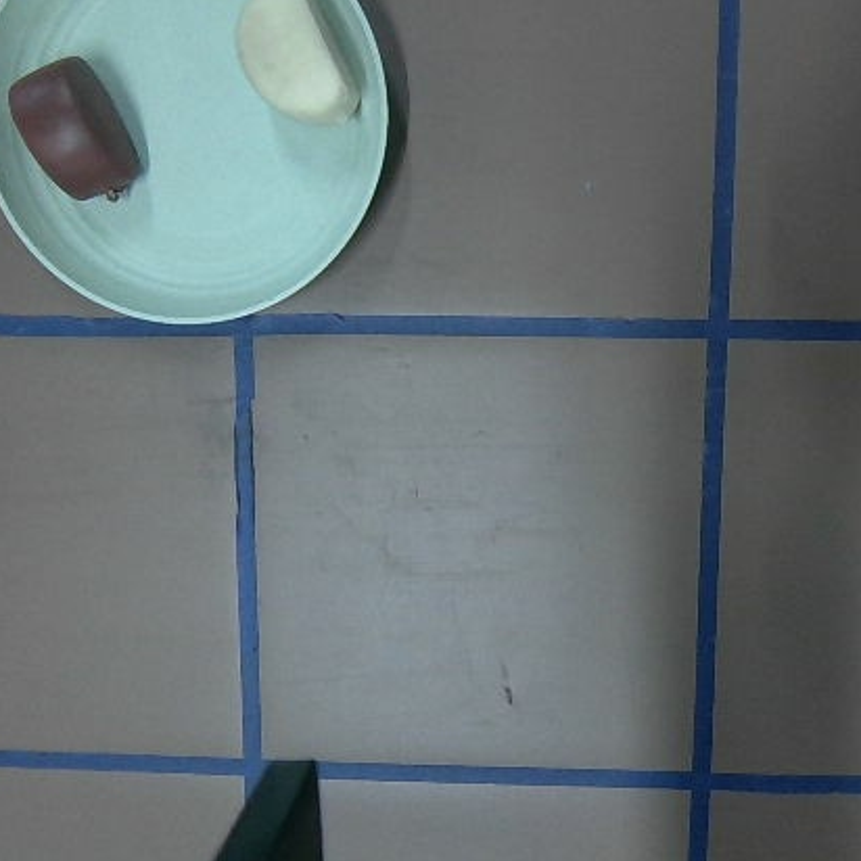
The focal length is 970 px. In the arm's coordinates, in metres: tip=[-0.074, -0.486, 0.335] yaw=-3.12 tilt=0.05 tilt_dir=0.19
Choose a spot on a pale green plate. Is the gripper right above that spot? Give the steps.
Pale green plate: pixel (247, 199)
Going straight down, the gripper lands at: (592, 471)
Offset right in the picture ≈ -0.172 m
Offset up in the picture ≈ 0.137 m
Picture right, in the arm's axes = (cos(yaw), sin(yaw)) = (cos(-3.12), sin(-3.12)) = (-1.000, -0.022)
Picture up, in the arm's axes = (-sin(yaw), cos(yaw)) = (0.022, -1.000)
Move = offset right × picture right + offset up × picture up = -0.172 × (-1.000, -0.022) + 0.137 × (0.022, -1.000) = (0.175, -0.133) m
Target = tip + move = (-0.074, -0.486) + (0.175, -0.133) = (0.101, -0.619) m
Length of the move = √(0.175² + (-0.133)²) = 0.220 m
Lined up (within 0.02 m)? 0.220 ≥ 0.02, so no
